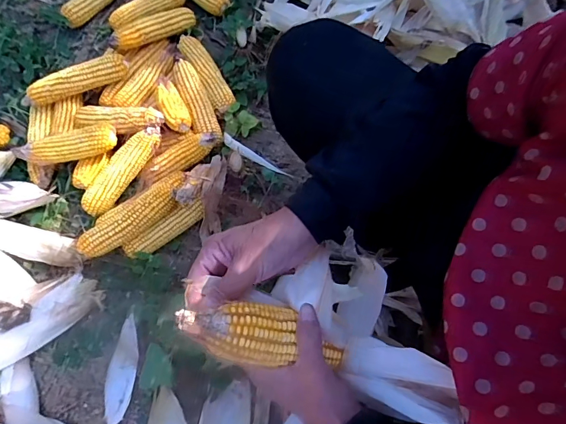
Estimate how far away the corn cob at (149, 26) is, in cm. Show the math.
Endpoints: (112, 43), (195, 16)
True size ≈ 19.0 cm
Apparent size = √((195 - 112)² + (43 - 16)²) = 87 px
Focal length ≈ 400 px
Distance = focal length × true size / apparent size = 400 × 19.0 / 87 = 87.4 cm
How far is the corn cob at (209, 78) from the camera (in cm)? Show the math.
Endpoints: (182, 35), (227, 109)
True size ≈ 18.3 cm
Apparent size = √((227 - 182)² + (109 - 35)²) = 87 px
Distance = focal length × true size / apparent size = 400 × 18.3 / 87 = 84.1 cm
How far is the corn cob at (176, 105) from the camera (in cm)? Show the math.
Endpoints: (159, 79), (186, 133)
True size ≈ 11.7 cm
Apparent size = √((186 - 159)² + (133 - 79)²) = 60 px
Distance = focal length × true size / apparent size = 400 × 11.7 / 60 = 78.0 cm
